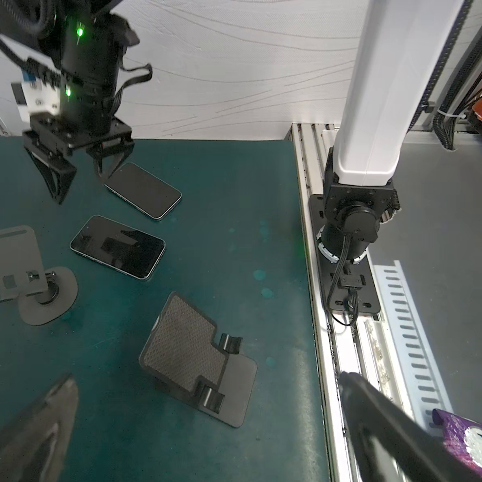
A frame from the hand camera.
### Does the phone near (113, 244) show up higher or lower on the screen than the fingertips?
higher

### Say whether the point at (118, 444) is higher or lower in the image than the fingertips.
lower

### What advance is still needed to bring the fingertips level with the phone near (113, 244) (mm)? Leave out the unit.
323

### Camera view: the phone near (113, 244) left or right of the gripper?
left

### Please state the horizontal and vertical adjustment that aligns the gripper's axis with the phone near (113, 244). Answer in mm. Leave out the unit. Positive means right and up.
-152, -124

